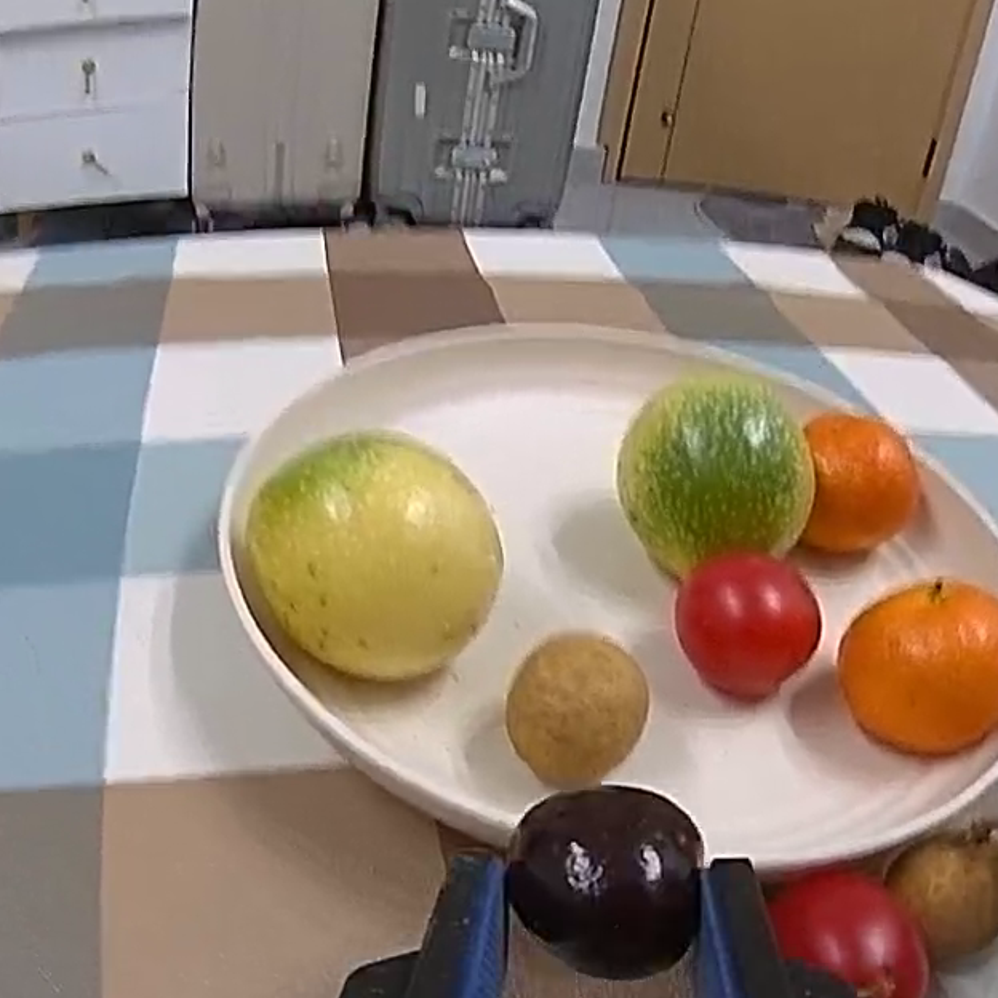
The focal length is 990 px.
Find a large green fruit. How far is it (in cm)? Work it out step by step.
Position in the image: (710, 459)
Edge pixels: (618, 493), (808, 449)
Size in pixels = √((808 - 618)² + (493 - 449)²) = 195 px
Real size ≈ 4.6 cm
Depth = focal length × real size / size in pixels = 990 × 4.6 / 195 = 23.4 cm
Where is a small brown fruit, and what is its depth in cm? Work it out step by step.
Position in the image: (578, 704)
Edge pixels: (523, 761), (630, 655)
Size in pixels = √((630 - 523)² + (761 - 655)²) = 151 px
Real size ≈ 2.8 cm
Depth = focal length × real size / size in pixels = 990 × 2.8 / 151 = 18.4 cm
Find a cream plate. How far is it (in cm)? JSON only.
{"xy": [782, 784], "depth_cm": 20.3}
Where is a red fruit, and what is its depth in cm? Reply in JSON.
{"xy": [835, 922], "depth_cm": 15.2}
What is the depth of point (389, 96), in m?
1.40
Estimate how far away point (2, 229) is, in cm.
140.2
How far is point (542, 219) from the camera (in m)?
1.61
